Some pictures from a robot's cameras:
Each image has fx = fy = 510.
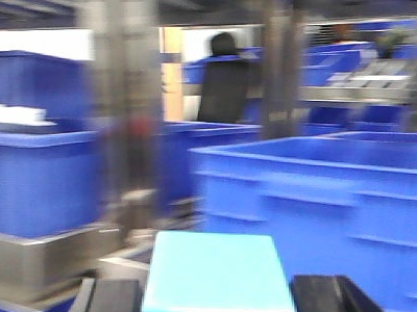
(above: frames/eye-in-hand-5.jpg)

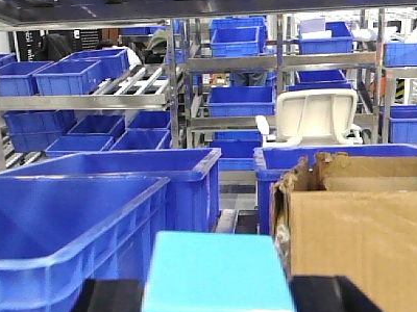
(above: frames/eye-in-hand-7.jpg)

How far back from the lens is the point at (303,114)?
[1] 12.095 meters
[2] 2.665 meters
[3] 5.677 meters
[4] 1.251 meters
[2] 2.665 meters
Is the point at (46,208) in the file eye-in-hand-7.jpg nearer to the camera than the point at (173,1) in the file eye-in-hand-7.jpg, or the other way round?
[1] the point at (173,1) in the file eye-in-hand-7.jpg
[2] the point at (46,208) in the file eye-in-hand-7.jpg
[2] the point at (46,208) in the file eye-in-hand-7.jpg
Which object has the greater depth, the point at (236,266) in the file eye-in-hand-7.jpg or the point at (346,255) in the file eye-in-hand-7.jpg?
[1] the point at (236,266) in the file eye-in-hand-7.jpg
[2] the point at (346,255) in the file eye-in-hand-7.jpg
[2] the point at (346,255) in the file eye-in-hand-7.jpg
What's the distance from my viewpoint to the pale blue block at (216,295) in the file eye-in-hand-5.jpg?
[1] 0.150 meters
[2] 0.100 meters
[2] 0.100 meters
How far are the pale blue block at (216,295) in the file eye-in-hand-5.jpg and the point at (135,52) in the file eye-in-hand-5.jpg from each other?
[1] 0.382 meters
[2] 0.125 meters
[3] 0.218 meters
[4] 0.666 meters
[4] 0.666 meters
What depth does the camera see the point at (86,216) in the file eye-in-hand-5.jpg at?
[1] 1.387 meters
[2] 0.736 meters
[2] 0.736 meters
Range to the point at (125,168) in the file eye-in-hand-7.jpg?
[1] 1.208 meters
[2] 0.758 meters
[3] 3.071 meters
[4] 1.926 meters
[1] 1.208 meters
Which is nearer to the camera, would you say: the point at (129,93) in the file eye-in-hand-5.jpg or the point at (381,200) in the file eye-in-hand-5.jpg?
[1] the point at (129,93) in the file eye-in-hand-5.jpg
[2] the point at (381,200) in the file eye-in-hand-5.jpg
[2] the point at (381,200) in the file eye-in-hand-5.jpg
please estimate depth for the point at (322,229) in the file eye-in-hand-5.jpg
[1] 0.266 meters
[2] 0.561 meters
[2] 0.561 meters
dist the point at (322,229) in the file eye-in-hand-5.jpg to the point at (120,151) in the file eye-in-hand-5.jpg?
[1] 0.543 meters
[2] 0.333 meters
[2] 0.333 meters
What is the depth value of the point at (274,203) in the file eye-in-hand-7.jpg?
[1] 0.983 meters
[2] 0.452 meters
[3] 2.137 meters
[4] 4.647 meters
[2] 0.452 meters
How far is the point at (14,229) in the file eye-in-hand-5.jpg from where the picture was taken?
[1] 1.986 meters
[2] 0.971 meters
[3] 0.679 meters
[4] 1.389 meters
[3] 0.679 meters
